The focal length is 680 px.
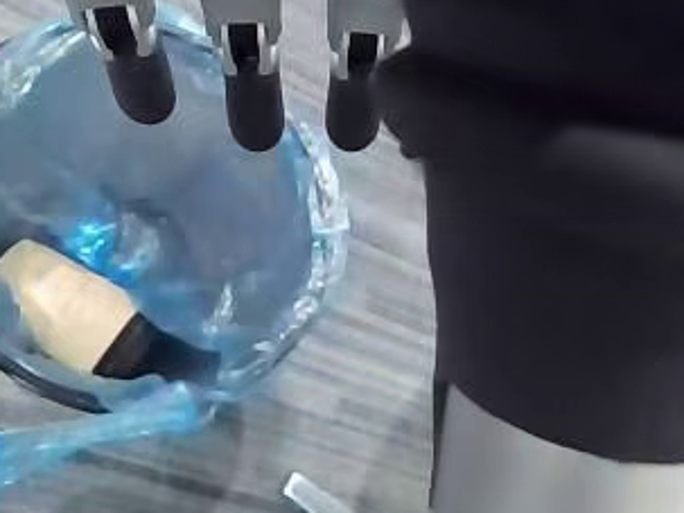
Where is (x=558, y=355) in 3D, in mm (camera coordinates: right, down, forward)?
(20, 9, 64)

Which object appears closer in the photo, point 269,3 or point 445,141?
point 445,141

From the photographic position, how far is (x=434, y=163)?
0.062 metres

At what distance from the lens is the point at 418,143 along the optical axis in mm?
63

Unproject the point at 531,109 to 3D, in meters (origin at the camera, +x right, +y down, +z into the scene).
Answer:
(0.015, -0.012, 0.054)

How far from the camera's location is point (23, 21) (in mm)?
580

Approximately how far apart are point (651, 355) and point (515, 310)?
0.014 meters

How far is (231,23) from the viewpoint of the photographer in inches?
6.38

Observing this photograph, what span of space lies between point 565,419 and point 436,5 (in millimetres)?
41

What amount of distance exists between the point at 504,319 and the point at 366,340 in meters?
0.601

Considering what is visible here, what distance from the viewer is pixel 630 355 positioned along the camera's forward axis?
0.208 ft

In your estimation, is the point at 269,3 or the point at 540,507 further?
the point at 269,3

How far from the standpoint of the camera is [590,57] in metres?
0.052

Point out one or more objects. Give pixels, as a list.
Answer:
- small bin [290, 265]

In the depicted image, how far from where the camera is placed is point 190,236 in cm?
56.3

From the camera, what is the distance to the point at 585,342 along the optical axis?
0.206ft

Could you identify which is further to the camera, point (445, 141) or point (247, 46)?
point (247, 46)
